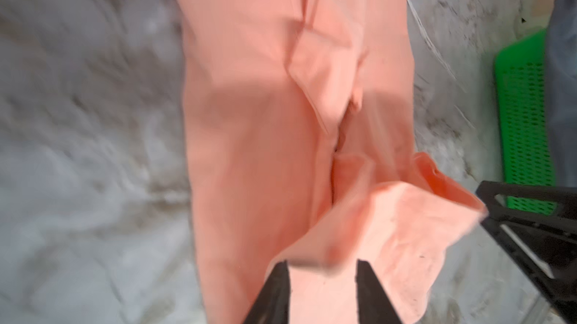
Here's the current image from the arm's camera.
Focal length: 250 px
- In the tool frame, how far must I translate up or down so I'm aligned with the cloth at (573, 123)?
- down 4.2 centimeters
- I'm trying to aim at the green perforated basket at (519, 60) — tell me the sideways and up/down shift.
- right 30.7 centimeters, up 1.3 centimeters
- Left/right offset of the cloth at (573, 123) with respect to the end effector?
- right 32.6 centimeters
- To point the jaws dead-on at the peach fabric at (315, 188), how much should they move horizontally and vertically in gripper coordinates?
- left 0.6 centimeters, down 4.7 centimeters
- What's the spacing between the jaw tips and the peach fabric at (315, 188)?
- 12.0 centimeters
